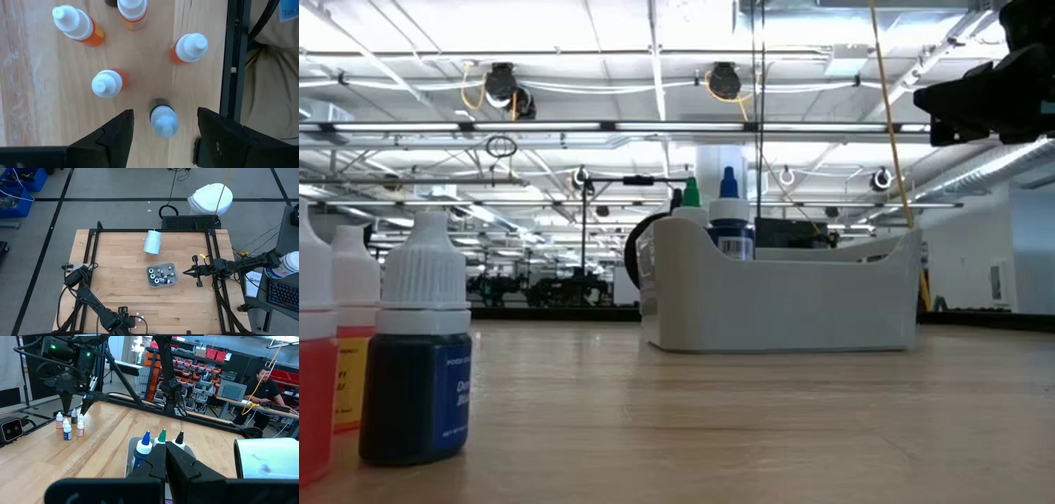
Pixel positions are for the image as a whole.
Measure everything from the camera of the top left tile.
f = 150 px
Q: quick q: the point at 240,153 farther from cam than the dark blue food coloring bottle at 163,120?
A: No.
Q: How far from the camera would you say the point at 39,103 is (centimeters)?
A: 12.4 cm.
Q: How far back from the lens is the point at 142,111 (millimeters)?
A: 129 mm.
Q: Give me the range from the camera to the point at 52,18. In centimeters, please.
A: 11.6 cm.
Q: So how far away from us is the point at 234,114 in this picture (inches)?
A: 5.3 in.
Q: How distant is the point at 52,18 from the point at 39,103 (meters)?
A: 0.069 m.
